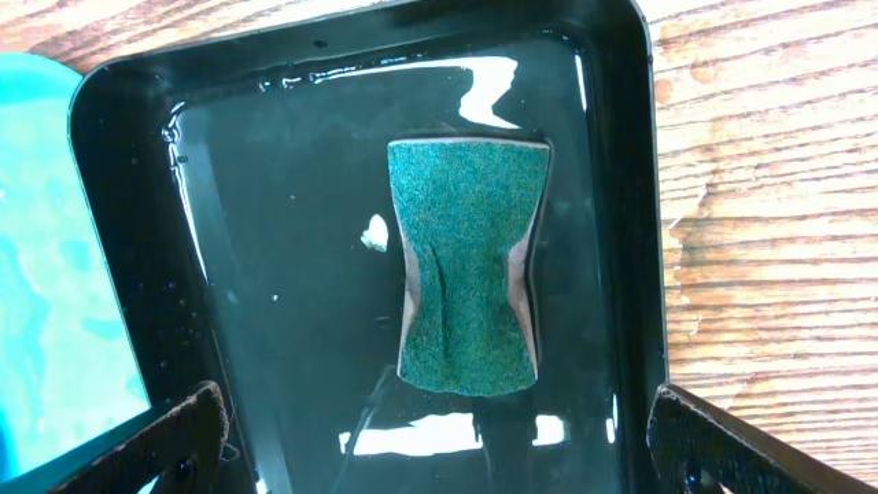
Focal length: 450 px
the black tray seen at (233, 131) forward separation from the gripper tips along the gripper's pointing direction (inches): 4
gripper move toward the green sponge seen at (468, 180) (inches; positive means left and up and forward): +0, +1, +3
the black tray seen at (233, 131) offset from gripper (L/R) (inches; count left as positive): +3
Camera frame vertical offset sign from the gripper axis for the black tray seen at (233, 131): up
